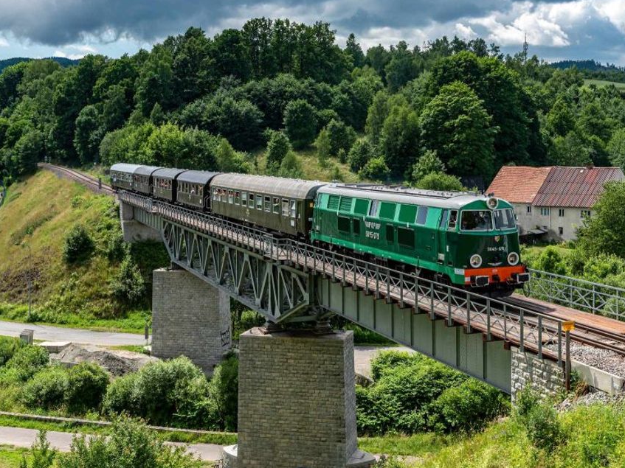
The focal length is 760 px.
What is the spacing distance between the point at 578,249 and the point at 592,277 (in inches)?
353

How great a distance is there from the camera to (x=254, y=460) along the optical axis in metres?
33.9

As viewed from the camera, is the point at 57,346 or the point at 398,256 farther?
the point at 57,346

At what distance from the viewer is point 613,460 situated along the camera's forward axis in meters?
14.9

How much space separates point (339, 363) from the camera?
108ft

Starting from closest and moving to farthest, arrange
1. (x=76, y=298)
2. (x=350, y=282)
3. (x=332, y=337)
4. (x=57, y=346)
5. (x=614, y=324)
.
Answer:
1. (x=614, y=324)
2. (x=350, y=282)
3. (x=332, y=337)
4. (x=57, y=346)
5. (x=76, y=298)

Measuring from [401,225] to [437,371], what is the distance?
18.7m

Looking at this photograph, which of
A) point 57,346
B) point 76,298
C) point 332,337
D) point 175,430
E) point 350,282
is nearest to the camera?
point 350,282

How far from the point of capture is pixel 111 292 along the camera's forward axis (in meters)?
64.1

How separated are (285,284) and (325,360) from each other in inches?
147

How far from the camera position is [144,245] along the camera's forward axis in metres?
67.4

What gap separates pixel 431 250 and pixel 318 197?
30.6 feet

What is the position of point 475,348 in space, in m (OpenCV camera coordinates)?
(4.61, 3.23, 21.40)

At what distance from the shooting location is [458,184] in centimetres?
7387

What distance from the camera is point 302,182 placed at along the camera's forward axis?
35.7 metres

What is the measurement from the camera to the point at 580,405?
16.9 metres

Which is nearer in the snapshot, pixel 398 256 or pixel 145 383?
pixel 398 256

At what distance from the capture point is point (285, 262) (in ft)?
105

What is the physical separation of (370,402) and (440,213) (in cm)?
1971

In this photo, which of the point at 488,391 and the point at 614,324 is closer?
the point at 614,324

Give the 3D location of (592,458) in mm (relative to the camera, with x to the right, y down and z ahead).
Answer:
(5624, 4515, 15164)

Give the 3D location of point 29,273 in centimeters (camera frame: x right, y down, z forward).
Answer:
(-2626, 370, 7029)

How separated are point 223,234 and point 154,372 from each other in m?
9.64
